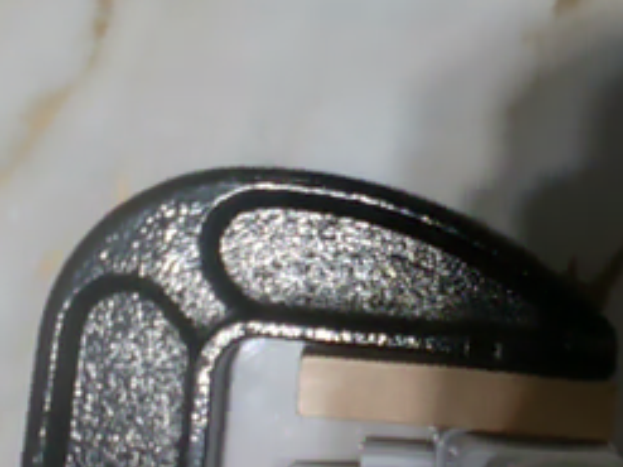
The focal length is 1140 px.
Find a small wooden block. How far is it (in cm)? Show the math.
Location: (351, 387)
Edge pixels: (298, 383), (615, 414)
Size in pixels = sqrt((615 - 298)**2 + (414 - 383)**2) = 319 px
Actual size ~ 7.6 cm
Distance = focal length * actual size / size in pixels = 1140 * 7.6 / 319 = 27.2 cm
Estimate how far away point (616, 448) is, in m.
0.296
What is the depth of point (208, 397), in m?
0.281
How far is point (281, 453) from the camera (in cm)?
29.1
